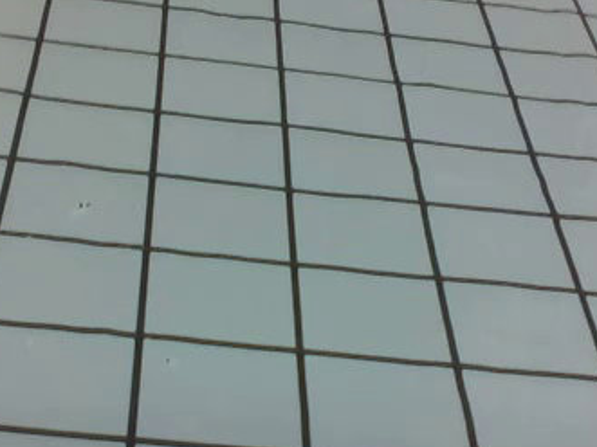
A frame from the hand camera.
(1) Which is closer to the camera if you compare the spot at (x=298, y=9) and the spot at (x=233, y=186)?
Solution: That's the spot at (x=233, y=186).
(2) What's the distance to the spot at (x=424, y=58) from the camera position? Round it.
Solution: It's roughly 54 cm from the lens.
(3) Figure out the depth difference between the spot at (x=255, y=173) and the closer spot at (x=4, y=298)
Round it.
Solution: Close to 8 cm.
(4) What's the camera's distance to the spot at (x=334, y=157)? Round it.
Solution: 46 cm or so.
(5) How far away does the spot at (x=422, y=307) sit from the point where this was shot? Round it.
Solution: The depth is 40 cm.
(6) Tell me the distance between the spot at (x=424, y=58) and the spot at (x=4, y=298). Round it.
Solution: About 27 cm, straight-line.
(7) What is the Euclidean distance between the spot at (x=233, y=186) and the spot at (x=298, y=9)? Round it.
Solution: That's roughly 15 cm.
